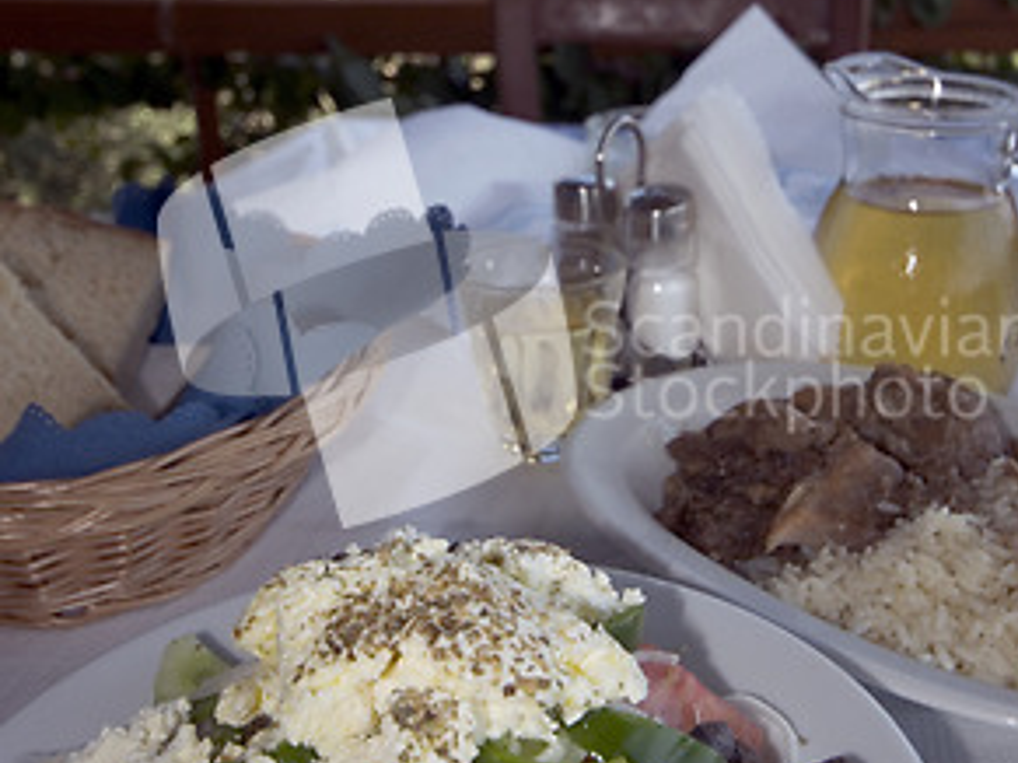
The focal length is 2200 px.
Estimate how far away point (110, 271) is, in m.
0.939
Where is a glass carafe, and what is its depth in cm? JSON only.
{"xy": [946, 222], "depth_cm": 89.6}
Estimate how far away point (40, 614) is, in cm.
72.8
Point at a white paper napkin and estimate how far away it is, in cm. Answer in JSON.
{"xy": [746, 236], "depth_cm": 92.1}
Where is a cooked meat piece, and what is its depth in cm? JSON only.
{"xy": [830, 463], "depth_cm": 75.2}
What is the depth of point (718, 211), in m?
0.927
